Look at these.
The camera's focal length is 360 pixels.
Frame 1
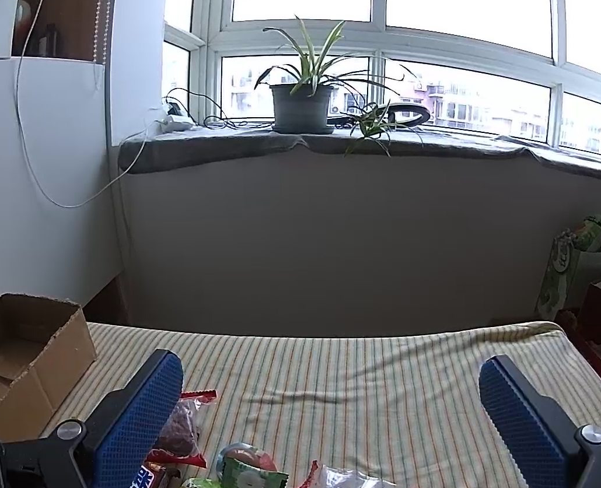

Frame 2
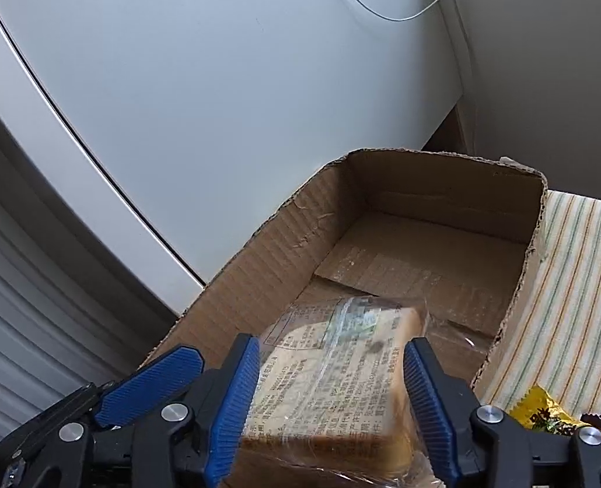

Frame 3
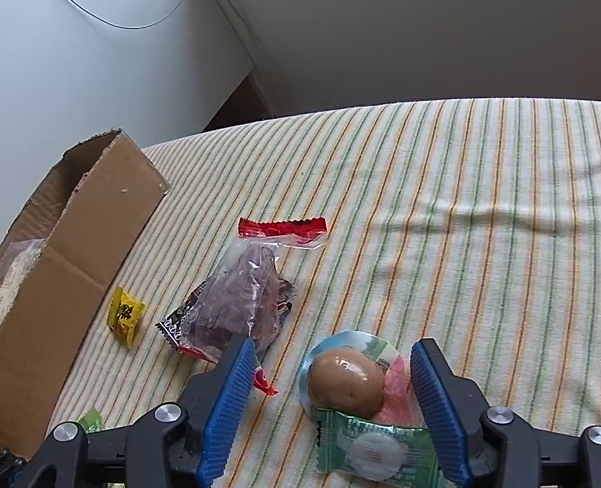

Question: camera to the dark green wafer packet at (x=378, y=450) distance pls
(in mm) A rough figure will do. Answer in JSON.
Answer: {"answer_mm": 101}

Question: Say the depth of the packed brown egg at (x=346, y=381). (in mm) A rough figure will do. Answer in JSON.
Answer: {"answer_mm": 114}

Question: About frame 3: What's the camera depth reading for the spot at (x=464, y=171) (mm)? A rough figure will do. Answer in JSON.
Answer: {"answer_mm": 161}

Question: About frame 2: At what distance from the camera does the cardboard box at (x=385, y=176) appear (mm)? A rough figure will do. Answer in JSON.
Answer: {"answer_mm": 273}

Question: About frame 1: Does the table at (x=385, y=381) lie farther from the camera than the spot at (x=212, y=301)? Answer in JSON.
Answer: {"answer": false}

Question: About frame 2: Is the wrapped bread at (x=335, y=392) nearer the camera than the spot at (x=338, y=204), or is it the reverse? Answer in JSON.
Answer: {"answer": "wrapped bread at (x=335, y=392)"}

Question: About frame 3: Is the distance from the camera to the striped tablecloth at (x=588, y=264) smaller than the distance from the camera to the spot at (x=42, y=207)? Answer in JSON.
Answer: {"answer": true}

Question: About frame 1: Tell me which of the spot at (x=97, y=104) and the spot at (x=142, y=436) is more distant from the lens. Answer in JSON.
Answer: {"answer": "spot at (x=97, y=104)"}

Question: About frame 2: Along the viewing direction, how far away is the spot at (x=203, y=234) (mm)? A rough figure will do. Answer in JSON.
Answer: {"answer_mm": 340}

